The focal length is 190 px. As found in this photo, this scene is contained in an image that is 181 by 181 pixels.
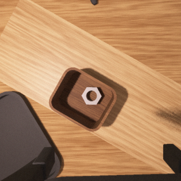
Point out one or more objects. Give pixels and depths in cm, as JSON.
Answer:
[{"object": "nut", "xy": [88, 101], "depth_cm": 41.7}, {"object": "bin", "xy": [75, 103], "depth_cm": 43.9}, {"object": "tray", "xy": [8, 138], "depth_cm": 45.2}]

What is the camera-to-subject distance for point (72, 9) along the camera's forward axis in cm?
43.5

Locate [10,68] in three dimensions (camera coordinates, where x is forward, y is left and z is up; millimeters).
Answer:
(448, 190, 51)

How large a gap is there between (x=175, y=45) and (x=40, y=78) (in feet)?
1.060

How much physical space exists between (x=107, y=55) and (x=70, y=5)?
14.4 centimetres

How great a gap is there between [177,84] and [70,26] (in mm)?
283

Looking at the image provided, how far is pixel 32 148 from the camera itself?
45.0cm

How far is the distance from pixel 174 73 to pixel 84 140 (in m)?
0.261

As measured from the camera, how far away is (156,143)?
1.426 ft

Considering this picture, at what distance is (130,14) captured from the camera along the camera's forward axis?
428 mm

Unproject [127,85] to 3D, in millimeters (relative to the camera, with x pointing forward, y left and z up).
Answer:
(434, -85, 13)

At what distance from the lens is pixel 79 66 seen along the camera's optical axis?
17.27 inches

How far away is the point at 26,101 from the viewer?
44.3 centimetres

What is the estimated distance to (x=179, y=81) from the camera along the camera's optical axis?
0.427 meters

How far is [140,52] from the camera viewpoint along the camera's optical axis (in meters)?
0.430
